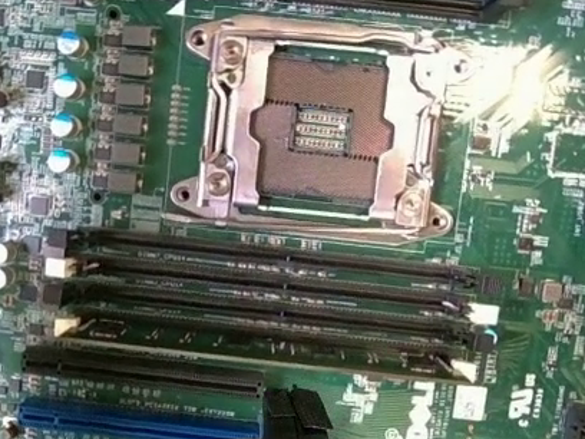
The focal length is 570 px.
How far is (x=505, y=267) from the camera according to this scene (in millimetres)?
213

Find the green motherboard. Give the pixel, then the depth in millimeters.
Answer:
(535, 181), 211 millimeters

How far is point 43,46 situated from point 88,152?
0.042m

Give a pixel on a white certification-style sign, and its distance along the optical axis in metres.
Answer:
(529, 402), 0.215 metres

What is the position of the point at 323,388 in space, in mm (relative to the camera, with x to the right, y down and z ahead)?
(11, 64, 212)

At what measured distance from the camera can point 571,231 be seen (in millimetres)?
213

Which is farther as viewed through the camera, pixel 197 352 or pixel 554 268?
pixel 554 268

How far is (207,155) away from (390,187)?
6.7cm

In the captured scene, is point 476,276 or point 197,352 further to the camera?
point 476,276

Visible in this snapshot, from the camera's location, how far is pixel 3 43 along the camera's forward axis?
0.660ft

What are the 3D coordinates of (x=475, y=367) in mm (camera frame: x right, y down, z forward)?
(61, 50, 193)

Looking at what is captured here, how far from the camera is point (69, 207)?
0.672 feet

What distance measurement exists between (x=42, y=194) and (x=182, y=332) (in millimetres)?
73

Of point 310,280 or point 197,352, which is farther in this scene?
point 310,280

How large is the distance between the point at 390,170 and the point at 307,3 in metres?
0.066

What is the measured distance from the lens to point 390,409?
0.214m

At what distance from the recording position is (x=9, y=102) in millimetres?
202

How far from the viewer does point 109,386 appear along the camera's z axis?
0.209 metres

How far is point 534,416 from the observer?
0.216 m
